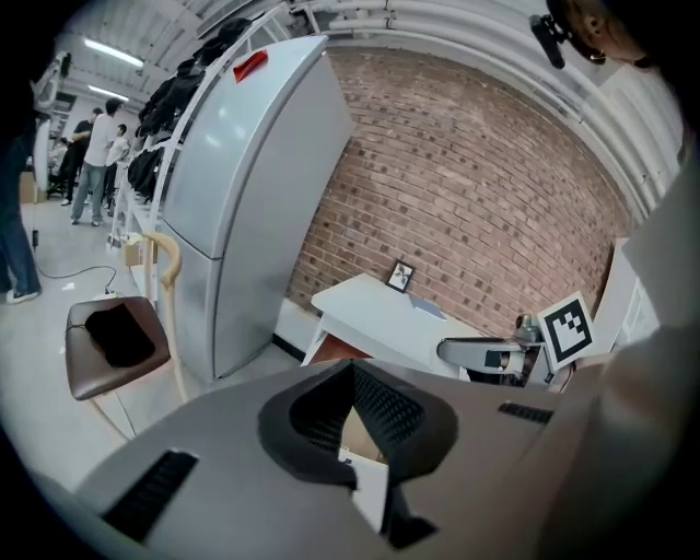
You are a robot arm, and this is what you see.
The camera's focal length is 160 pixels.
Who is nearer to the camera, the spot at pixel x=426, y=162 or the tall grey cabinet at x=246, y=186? Closer: the tall grey cabinet at x=246, y=186
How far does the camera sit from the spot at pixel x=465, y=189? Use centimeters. It's 71.0 cm away.
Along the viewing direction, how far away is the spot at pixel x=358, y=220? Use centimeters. Approximately 88.2 cm.
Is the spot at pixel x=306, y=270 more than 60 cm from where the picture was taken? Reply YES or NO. YES.
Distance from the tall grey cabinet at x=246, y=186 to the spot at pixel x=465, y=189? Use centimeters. roughly 99.4 cm
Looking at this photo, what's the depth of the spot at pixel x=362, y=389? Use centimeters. It's 9.3 cm away.
